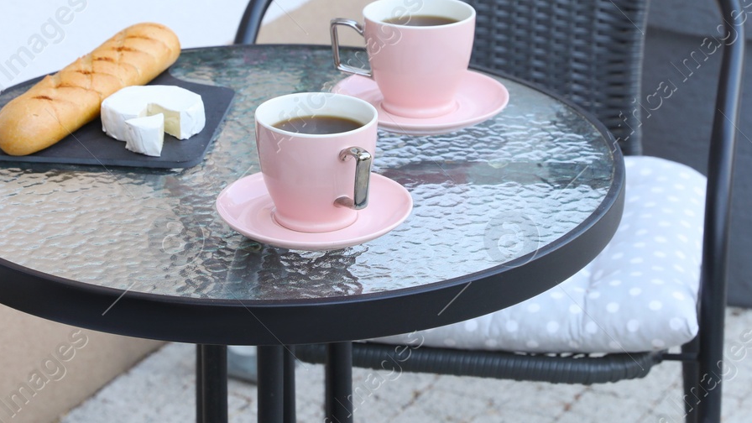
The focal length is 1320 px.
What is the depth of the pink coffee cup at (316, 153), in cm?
124.6
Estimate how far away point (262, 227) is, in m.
1.309
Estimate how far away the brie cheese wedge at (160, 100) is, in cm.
151.2
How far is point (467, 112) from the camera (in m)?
1.615
